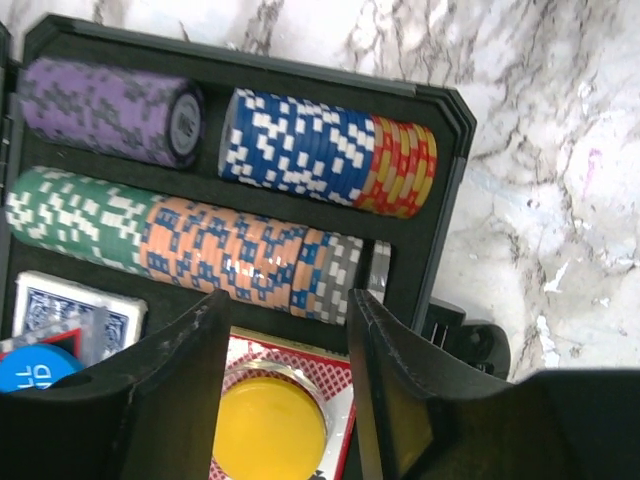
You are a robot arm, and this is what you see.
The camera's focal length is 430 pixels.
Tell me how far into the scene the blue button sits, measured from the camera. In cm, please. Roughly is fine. 19 centimetres.
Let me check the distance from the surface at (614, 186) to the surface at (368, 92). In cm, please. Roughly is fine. 14 centimetres.
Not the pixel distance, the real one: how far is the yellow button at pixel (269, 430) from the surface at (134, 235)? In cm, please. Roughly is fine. 10 centimetres.
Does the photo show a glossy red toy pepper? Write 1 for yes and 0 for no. 0
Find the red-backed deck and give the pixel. (339, 375)
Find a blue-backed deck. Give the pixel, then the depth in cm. (74, 305), 20 centimetres
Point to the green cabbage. I can't tell, because I don't see any green cabbage.
